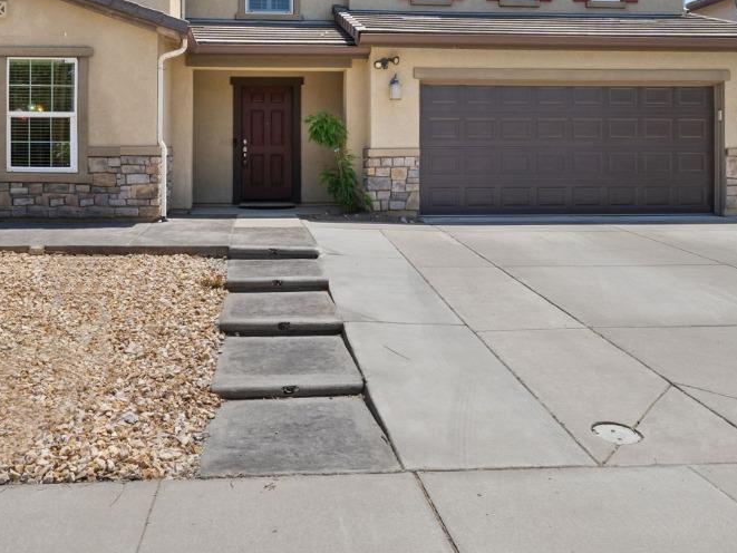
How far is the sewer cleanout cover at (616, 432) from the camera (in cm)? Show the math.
Edges: (590, 427), (642, 439)
Physical span ≈ 30.0 cm
Apparent span = √((642 − 590)² + (439 − 427)²) = 53 px
Focal length ≈ 790 px
Distance = focal length × physical span / apparent span = 790 × 30.0 / 53 = 447.2 cm
